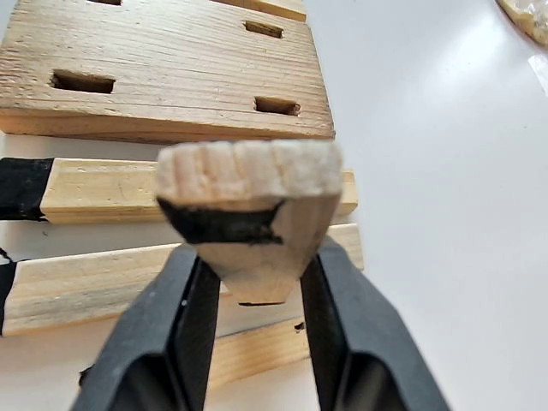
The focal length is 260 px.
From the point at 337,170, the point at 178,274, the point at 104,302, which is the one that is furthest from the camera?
the point at 104,302

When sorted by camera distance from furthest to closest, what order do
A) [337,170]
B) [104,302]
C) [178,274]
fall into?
1. [104,302]
2. [178,274]
3. [337,170]

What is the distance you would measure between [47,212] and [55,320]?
5.3 cm

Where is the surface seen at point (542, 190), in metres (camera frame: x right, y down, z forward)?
(0.339, -0.037, 0.317)

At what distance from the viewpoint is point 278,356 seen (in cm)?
14.1

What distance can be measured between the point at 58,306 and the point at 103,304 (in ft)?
0.06

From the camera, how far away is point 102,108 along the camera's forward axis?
0.14m

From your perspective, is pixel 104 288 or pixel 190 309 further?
pixel 104 288

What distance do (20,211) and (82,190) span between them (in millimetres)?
29

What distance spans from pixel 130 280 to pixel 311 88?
18.2 centimetres

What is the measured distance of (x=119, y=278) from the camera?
124mm

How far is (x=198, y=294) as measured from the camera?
0.220 feet

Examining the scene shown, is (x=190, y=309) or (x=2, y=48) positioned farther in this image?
(x=2, y=48)

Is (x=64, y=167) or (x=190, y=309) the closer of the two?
(x=190, y=309)

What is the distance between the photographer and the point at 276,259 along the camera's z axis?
0.207 ft

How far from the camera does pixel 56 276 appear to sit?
0.386 ft

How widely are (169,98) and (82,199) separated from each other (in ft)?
0.25

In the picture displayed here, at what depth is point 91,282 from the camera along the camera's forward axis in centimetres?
12.1

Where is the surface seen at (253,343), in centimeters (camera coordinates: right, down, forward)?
(-0.8, 6.6, 13.9)

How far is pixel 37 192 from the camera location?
0.421ft

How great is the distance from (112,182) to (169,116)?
49 mm

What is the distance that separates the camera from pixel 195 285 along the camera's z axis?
6.6cm

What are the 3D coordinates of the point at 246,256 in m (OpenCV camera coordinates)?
(-0.005, 0.009, 0.061)
